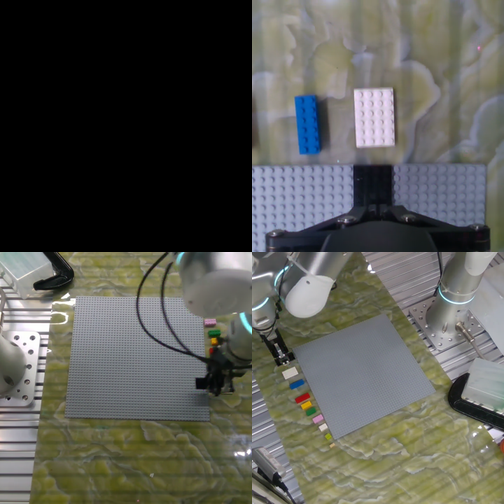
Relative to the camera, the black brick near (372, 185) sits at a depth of 0.27 m.
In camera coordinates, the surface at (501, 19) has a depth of 0.26 m.
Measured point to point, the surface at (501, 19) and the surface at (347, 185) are 0.19 m apart.
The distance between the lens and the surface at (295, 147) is 0.27 m.
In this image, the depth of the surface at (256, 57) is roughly 0.26 m.
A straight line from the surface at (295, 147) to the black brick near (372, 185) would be 0.07 m long.
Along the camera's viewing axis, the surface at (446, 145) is 0.27 m out.
